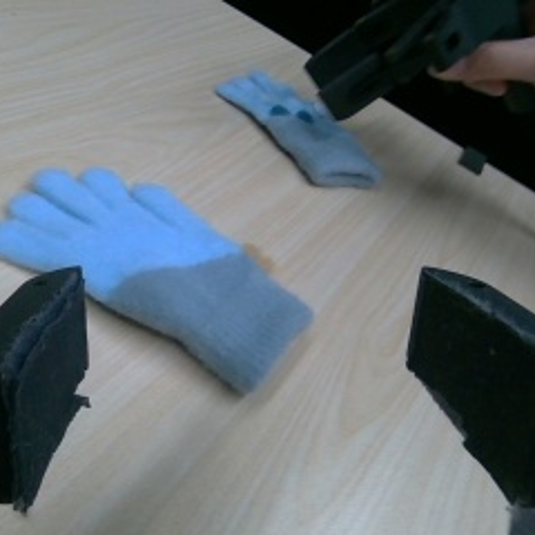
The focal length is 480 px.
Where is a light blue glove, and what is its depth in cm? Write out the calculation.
Location: (170, 273)
Endpoints: (26, 192), (293, 340)
Span in the image = √((293 - 26)² + (340 - 192)²) = 305 px
True span ≈ 13.1 cm
Depth = focal length · true span / span in the image = 480 · 13.1 / 305 = 20.6 cm
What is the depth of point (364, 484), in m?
0.172
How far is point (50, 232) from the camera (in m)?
0.199
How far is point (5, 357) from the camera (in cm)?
6.6
